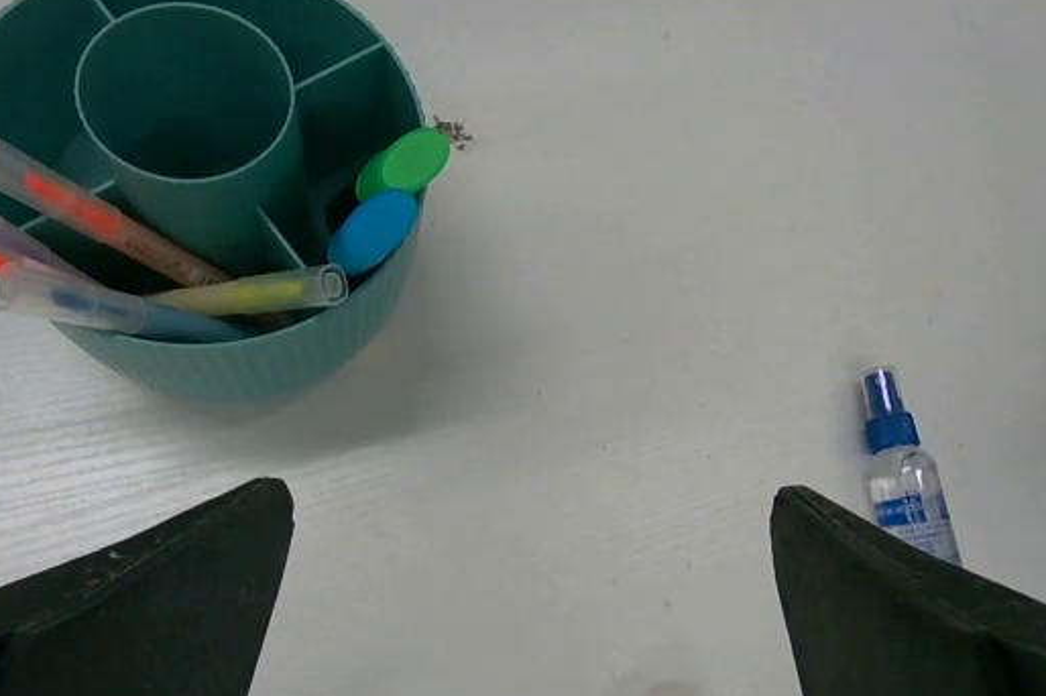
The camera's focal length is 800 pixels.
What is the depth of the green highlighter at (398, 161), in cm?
24.7
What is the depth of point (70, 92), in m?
0.29
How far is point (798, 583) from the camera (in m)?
0.13
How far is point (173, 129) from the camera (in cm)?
28.7
